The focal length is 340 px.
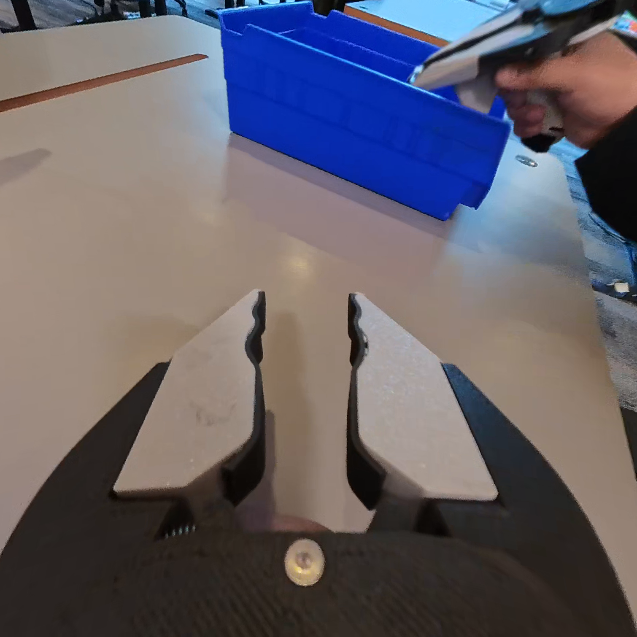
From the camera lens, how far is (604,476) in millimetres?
209

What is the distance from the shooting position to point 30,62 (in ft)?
1.30

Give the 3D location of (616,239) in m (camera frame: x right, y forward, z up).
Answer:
(1.929, 2.291, 0.507)

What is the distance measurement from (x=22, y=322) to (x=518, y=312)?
0.35 m

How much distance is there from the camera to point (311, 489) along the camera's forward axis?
0.544 ft

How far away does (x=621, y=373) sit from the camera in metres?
1.45

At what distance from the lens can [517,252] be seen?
0.36 meters

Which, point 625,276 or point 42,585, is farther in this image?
point 625,276

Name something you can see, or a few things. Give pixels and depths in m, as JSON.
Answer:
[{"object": "grey table", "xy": [100, 227], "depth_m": 0.248}, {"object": "blue bin", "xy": [354, 131], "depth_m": 0.333}]

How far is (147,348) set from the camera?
0.638 ft

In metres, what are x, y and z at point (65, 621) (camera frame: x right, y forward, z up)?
(-0.033, 0.042, -0.039)

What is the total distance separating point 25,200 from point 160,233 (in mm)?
100

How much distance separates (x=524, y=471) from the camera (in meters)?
0.07

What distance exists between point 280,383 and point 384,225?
0.680 feet

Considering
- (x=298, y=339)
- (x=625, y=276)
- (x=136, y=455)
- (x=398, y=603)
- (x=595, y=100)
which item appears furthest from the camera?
(x=625, y=276)

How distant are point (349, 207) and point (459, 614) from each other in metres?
0.33

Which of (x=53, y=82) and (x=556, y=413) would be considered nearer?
(x=556, y=413)

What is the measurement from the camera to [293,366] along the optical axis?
0.686ft
